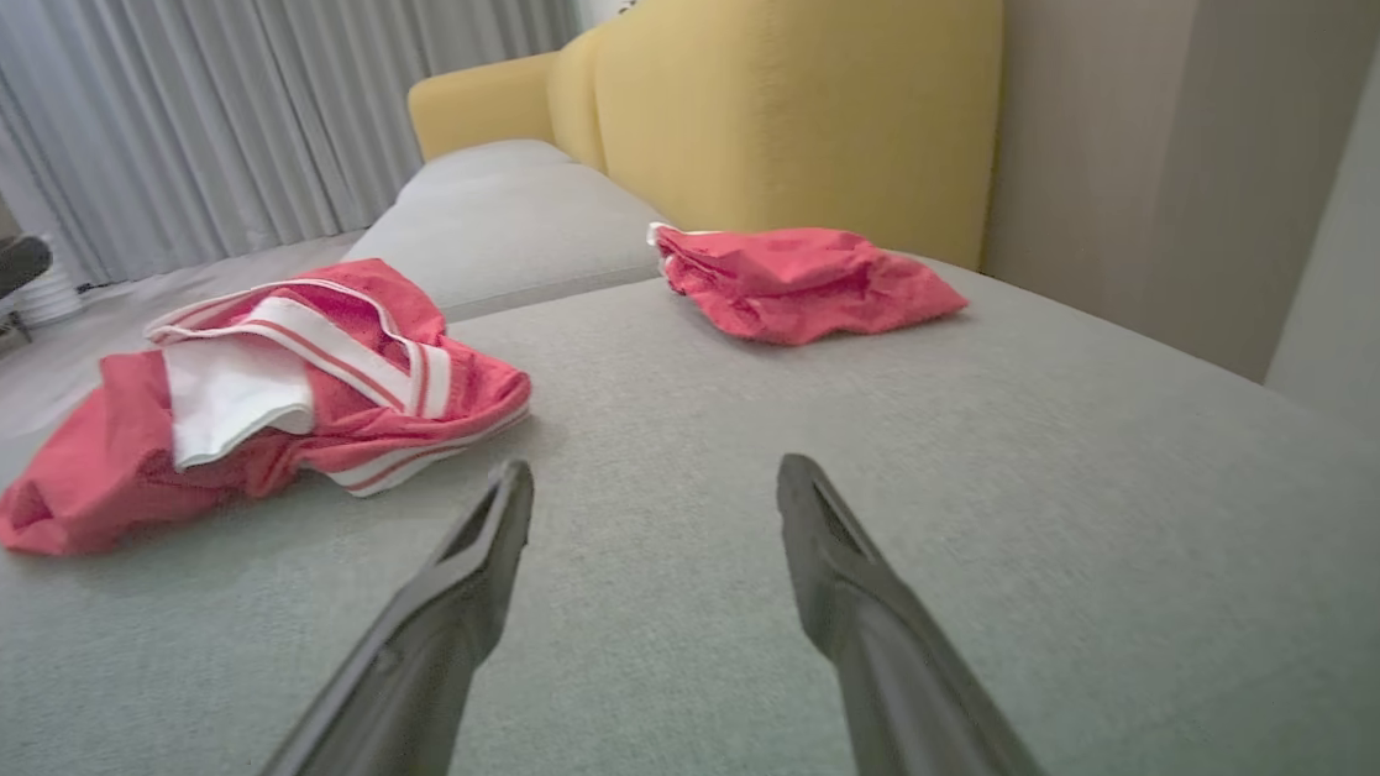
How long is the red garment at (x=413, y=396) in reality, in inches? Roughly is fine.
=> ~8 inches
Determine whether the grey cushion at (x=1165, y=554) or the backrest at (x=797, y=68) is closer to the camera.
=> The grey cushion
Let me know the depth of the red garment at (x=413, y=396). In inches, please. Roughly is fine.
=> ~11 inches
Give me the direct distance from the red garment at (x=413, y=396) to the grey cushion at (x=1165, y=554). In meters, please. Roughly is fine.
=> ~0.31 meters
